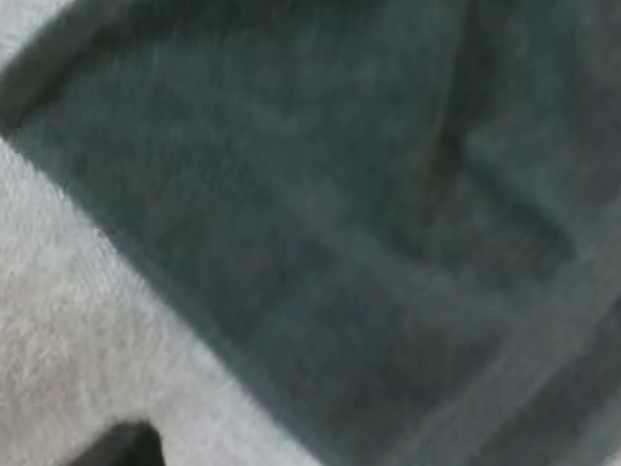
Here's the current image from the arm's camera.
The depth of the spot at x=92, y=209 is 0.373m.
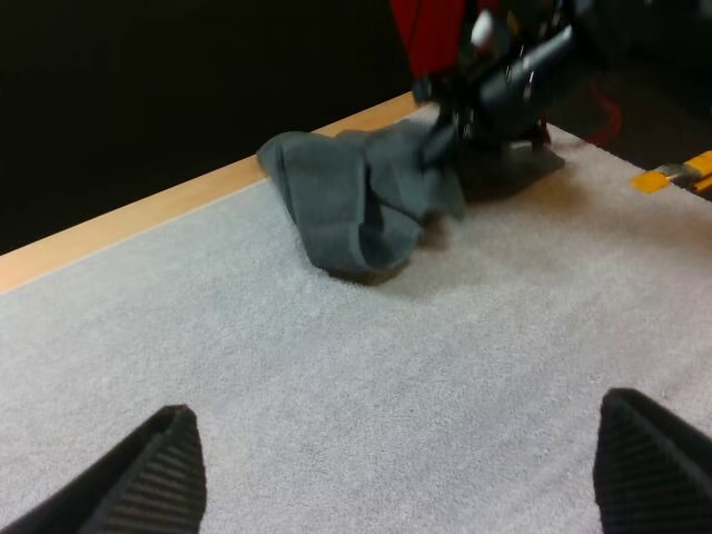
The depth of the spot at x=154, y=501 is 0.083m.
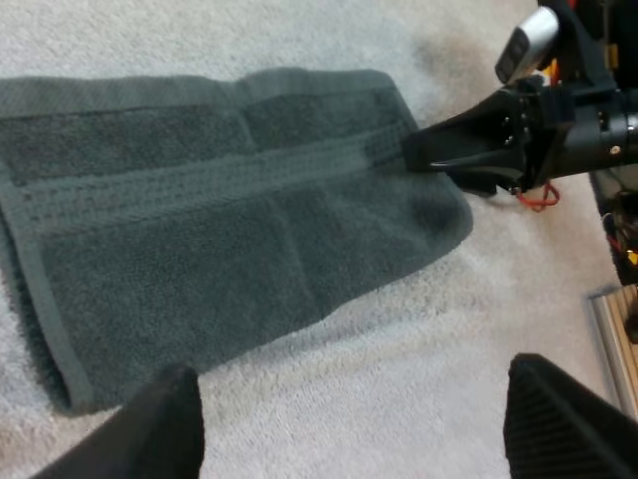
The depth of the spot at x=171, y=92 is 0.326m.
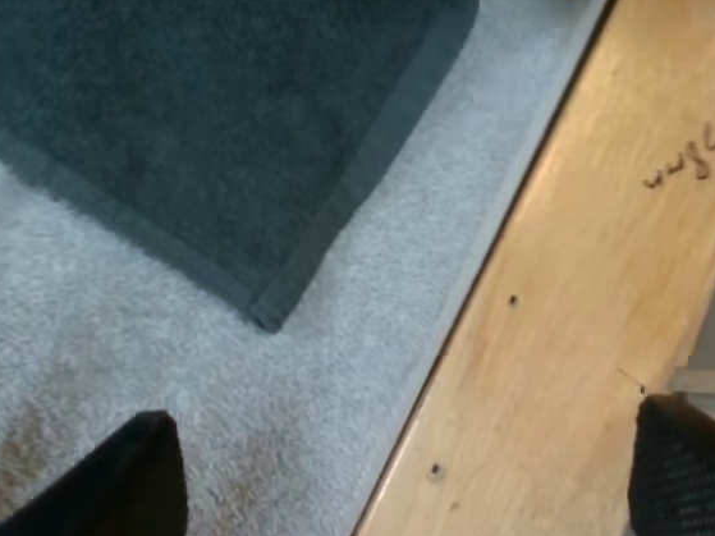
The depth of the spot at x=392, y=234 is 0.270m.
